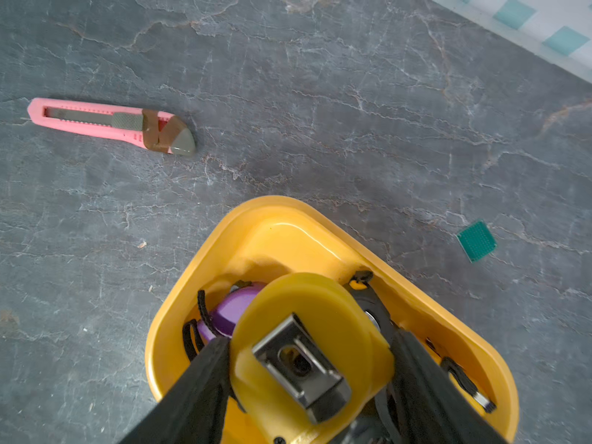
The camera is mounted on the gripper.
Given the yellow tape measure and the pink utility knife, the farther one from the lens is the pink utility knife.
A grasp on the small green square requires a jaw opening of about 3 centimeters.
